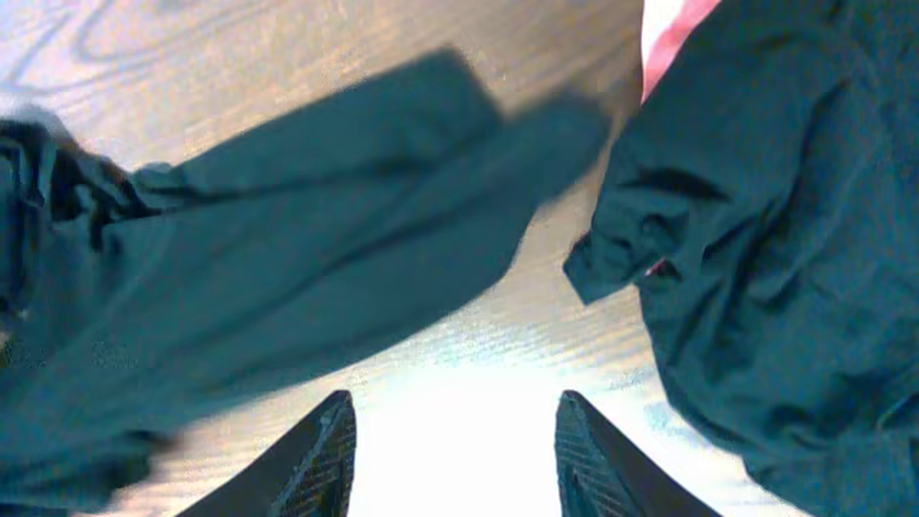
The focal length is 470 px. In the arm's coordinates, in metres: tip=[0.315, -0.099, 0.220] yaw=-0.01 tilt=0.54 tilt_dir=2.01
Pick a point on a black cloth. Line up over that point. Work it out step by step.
Black cloth: pixel (761, 187)
Spot straight below the gripper: (541, 326)
Offset right in the picture: about 0.125 m
Offset up in the picture: about 0.084 m
Picture right, in the arm's axes = (cos(yaw), sin(yaw)) = (cos(-0.01), sin(-0.01)) = (1.000, -0.010)
Picture up, in the arm's axes = (-sin(yaw), cos(yaw)) = (0.010, 1.000)
Move = offset right * picture right + offset up * picture up = 0.125 * (1.000, -0.010) + 0.084 * (0.010, 1.000) = (0.126, 0.083) m
Target = tip + move = (0.315, -0.099) + (0.126, 0.083) = (0.441, -0.016) m
Length of the move = sqrt(0.126^2 + 0.083^2) = 0.151 m
Lined up already (within 0.02 m)? 0.151 >= 0.02, so no
